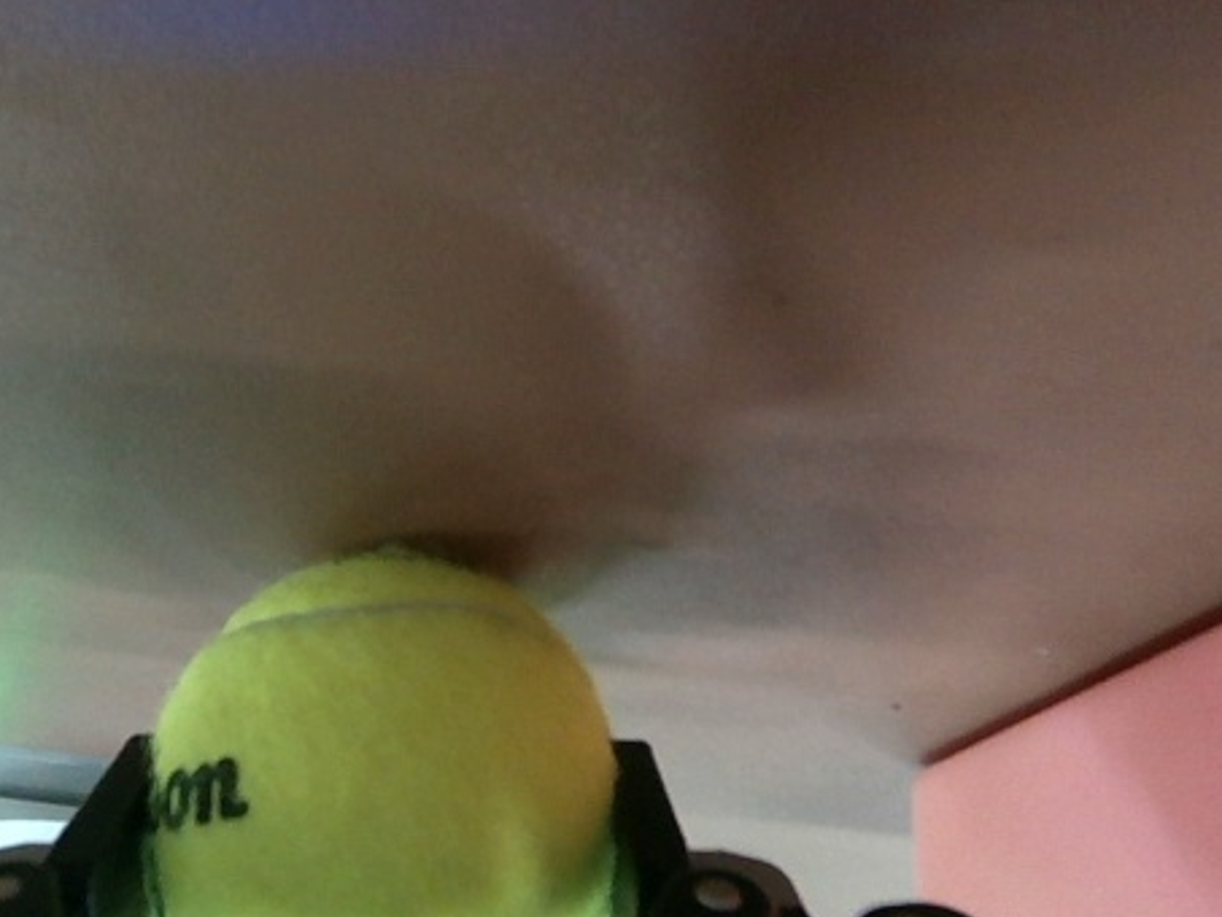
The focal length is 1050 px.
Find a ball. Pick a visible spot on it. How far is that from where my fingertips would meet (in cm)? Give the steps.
Where the fingertips would meet: at (396, 788), depth ≈ 16.4 cm
Ball: at (384, 796), depth ≈ 11.6 cm
Forward = object depth - fingertip depth = 11.6 - 16.4 = -4.8 cm
Right of the fingertips ≈ 0.2 cm
Down from the fingertips ≈ -1.6 cm
Straight-line distance = √(forward² + right² + down²) = √((-4.8)² + 0.2² + (-1.6)²) = 5.1 cm
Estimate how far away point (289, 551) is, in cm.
14.7
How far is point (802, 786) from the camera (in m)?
0.229
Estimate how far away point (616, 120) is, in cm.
7.7
